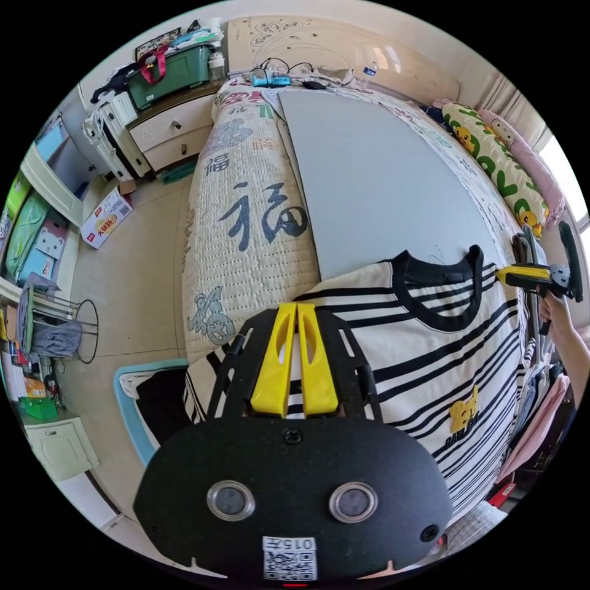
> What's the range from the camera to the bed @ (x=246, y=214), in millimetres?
It's about 205 mm away.
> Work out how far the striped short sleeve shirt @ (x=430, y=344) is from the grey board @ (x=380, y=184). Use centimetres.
It comes to 24.0 cm.
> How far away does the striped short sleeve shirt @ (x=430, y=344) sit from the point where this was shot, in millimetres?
Close to 157 mm.
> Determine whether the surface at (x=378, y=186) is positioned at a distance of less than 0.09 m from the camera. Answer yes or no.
no
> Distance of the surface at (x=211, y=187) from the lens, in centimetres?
Approximately 22.2 cm.
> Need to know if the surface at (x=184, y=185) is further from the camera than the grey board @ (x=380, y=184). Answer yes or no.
yes
